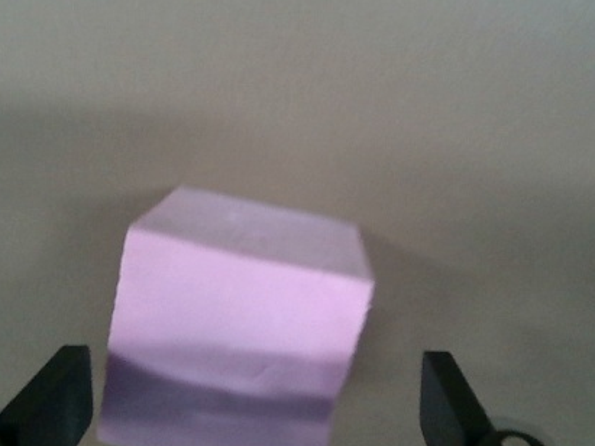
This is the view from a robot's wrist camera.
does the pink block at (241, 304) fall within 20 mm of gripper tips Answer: Nope
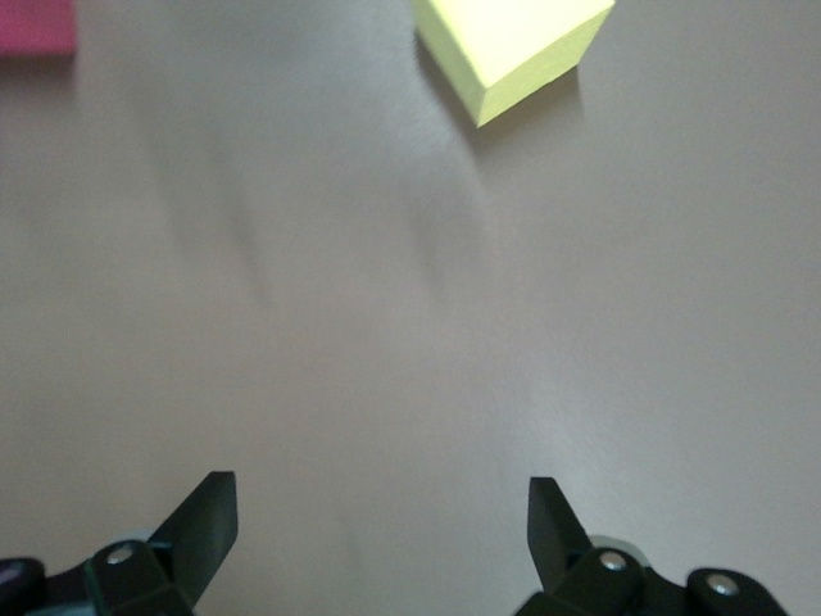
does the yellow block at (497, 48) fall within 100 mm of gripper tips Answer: Nope
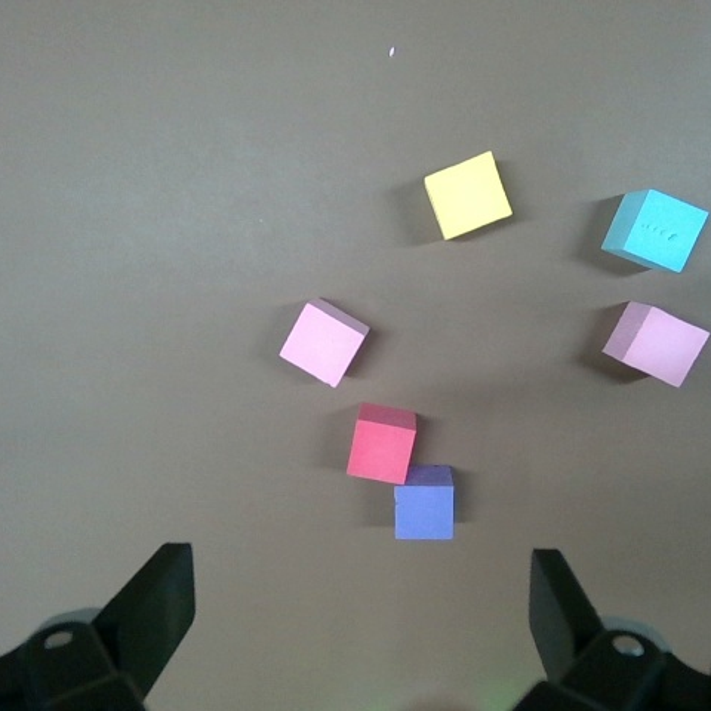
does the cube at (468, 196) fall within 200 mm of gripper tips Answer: Nope
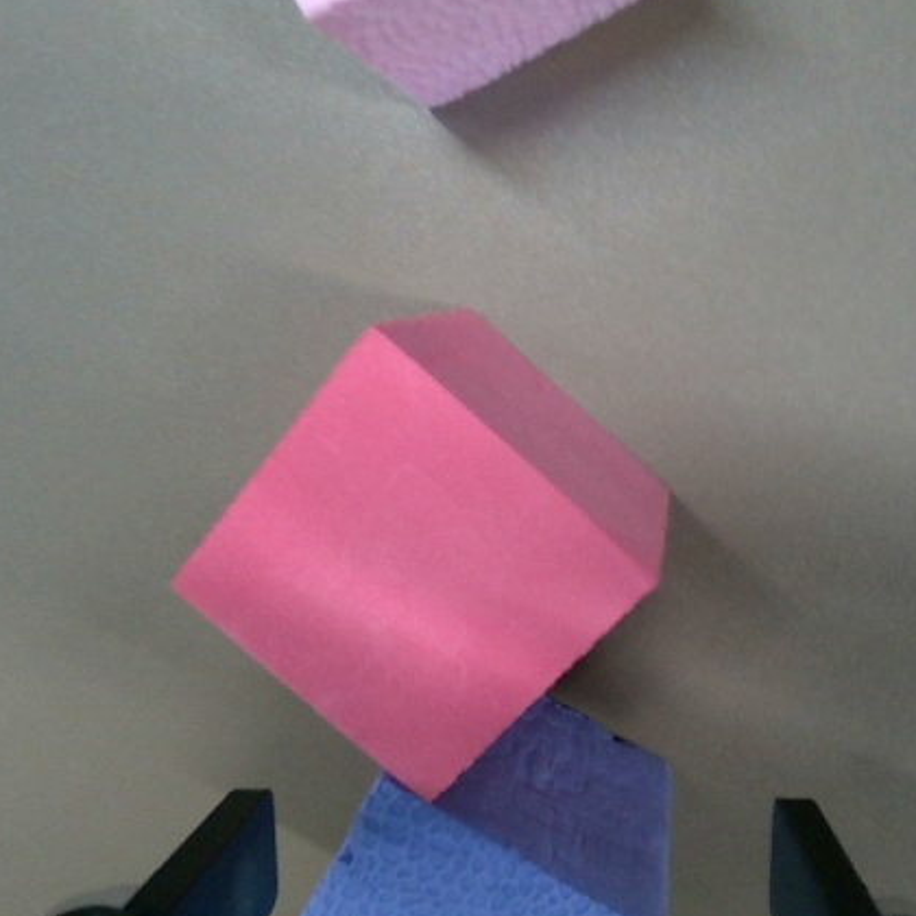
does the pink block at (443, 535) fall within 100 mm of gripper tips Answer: Yep
